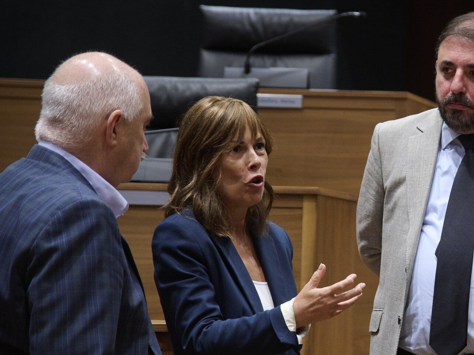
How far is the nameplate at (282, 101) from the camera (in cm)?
918.7
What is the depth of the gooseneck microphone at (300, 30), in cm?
1092.4
